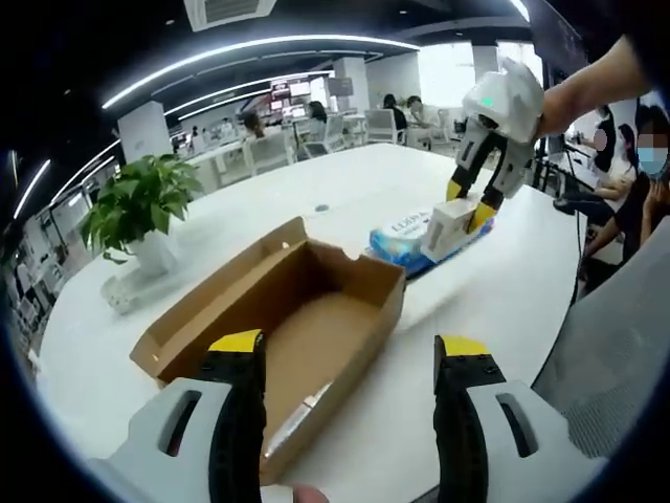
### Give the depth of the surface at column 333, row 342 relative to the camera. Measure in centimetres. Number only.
27.3

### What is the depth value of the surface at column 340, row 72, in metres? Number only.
5.056

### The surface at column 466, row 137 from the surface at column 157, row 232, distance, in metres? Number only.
0.628

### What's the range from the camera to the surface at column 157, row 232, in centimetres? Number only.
39.2

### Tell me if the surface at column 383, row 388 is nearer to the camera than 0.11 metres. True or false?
False.

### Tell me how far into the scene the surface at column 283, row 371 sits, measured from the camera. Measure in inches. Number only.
9.5

